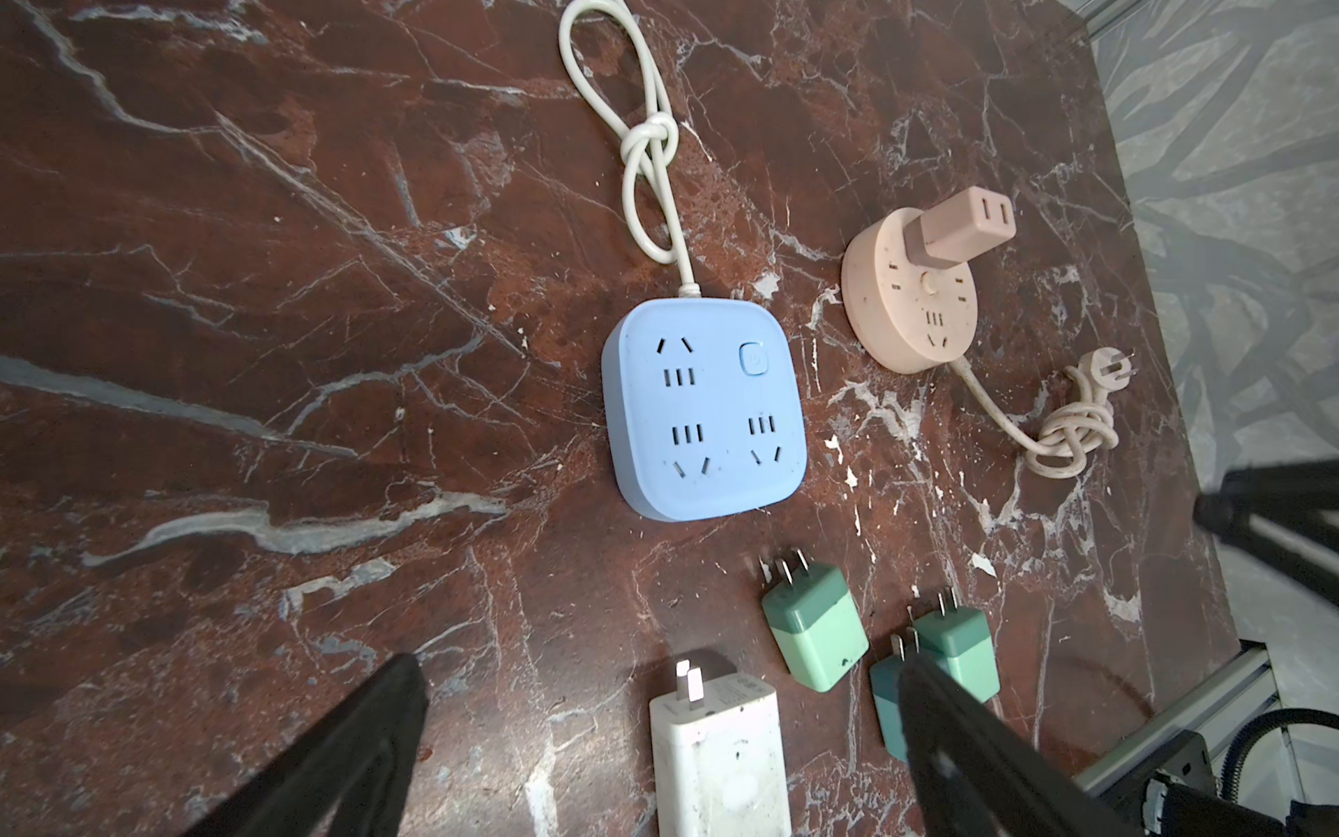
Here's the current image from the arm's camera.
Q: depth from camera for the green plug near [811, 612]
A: 23.1 cm
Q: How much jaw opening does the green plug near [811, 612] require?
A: 4.4 cm
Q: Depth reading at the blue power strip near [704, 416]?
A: 21.9 cm
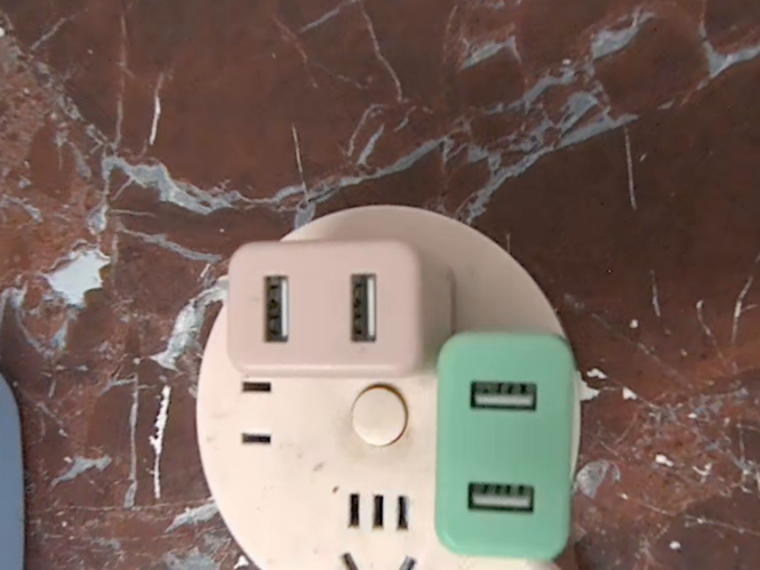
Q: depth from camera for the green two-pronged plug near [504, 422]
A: 14.6 cm
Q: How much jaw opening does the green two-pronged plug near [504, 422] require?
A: 2.6 cm
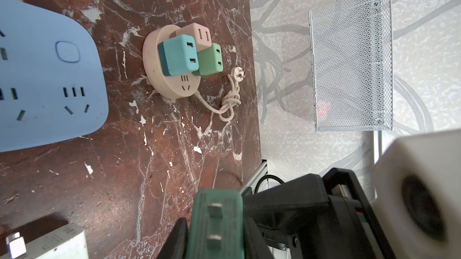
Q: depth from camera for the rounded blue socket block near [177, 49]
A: 22.1 cm
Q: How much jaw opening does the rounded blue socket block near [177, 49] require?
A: 5.0 cm
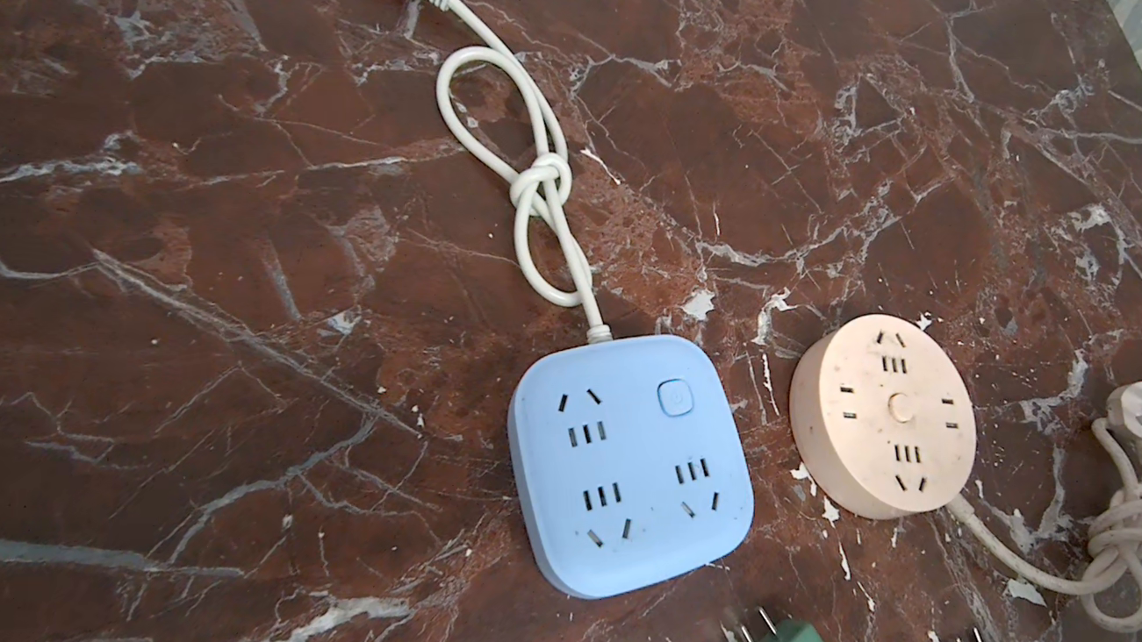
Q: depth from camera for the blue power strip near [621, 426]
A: 25.4 cm
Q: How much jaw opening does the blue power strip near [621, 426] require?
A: 10.0 cm
